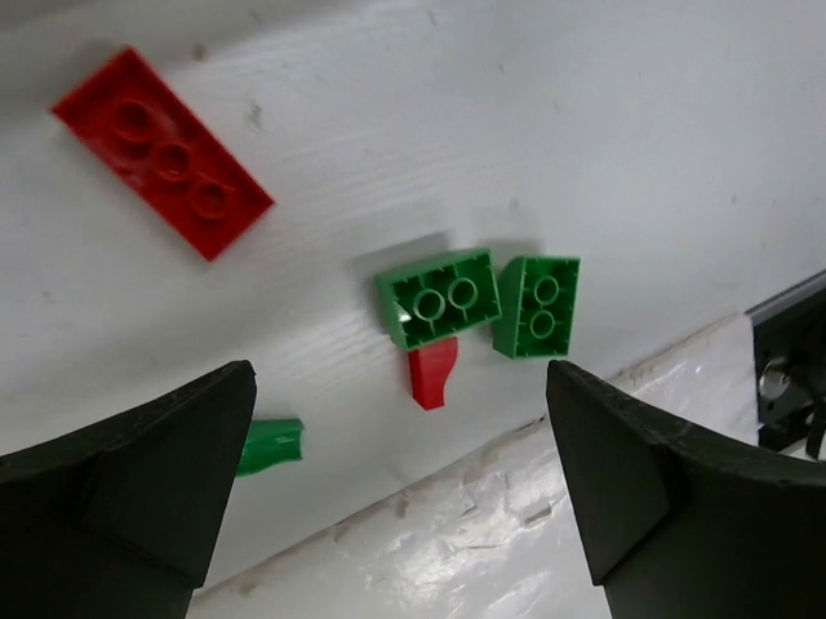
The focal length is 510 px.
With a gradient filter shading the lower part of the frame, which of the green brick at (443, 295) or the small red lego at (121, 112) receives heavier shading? the green brick
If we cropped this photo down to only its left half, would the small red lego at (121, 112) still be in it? yes
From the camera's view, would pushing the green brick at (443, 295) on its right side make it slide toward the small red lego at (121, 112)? yes
